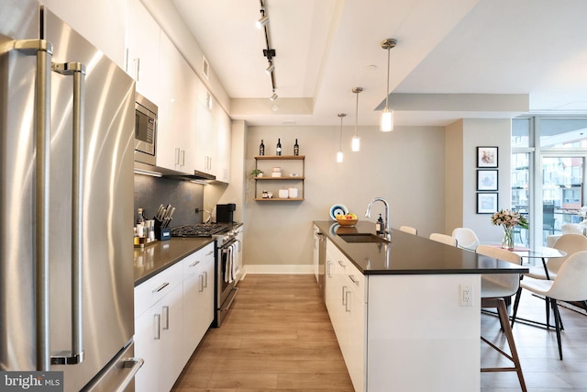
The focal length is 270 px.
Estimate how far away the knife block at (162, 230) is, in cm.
245.5
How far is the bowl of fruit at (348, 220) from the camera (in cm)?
382.6
